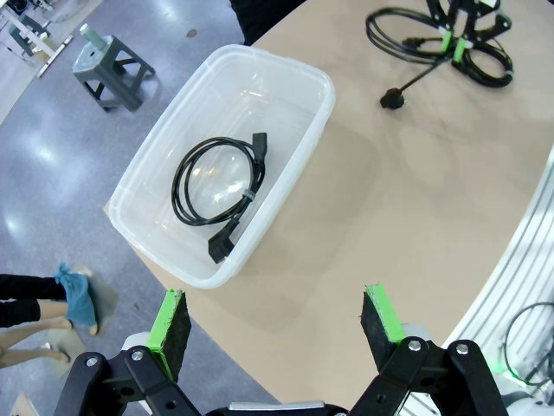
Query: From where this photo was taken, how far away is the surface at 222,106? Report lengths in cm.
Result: 50.6 cm
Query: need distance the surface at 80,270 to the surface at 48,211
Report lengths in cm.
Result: 56.0 cm
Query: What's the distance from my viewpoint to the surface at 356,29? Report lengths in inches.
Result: 21.5 in
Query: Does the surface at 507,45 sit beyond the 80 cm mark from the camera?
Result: No
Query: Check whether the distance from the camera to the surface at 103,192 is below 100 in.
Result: Yes
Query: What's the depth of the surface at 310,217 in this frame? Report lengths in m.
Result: 0.472 m
